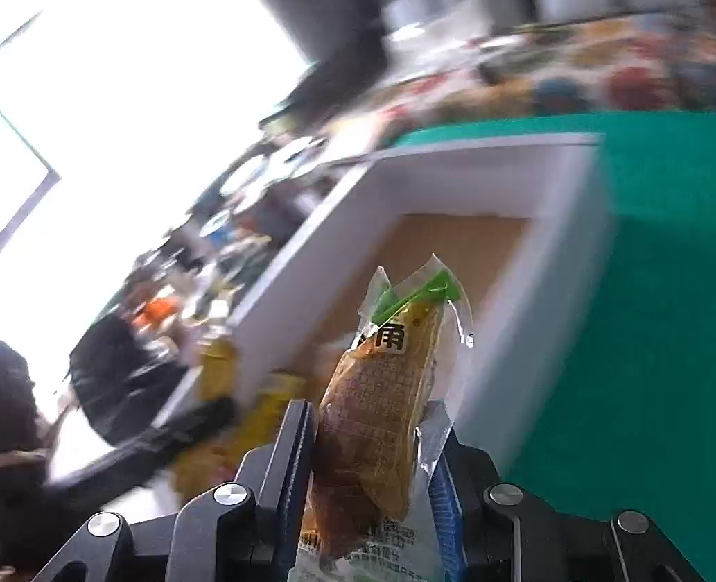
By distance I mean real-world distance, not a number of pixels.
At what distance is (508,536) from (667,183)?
0.453 meters

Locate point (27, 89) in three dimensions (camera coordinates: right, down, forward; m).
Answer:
(-1.549, -0.961, 1.392)

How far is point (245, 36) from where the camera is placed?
1664 mm

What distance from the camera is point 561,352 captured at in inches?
12.84

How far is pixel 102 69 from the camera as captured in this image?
4.910ft

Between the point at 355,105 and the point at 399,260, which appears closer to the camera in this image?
the point at 399,260

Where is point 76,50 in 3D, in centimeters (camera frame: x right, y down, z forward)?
(-128.1, -110.8, 141.1)

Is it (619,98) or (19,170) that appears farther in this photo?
(19,170)

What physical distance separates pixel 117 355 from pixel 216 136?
4.474 ft

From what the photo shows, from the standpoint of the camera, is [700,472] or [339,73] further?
[339,73]

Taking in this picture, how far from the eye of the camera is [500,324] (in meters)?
0.281

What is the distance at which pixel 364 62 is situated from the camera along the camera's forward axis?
1.589m

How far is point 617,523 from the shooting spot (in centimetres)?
6.0

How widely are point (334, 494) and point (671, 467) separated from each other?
252mm

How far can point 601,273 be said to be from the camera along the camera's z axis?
1.151 feet

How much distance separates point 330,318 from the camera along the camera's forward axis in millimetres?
549

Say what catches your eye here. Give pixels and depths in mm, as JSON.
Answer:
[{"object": "green tablecloth", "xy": [680, 399], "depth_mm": 237}]

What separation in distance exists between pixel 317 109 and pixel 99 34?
3.656 ft
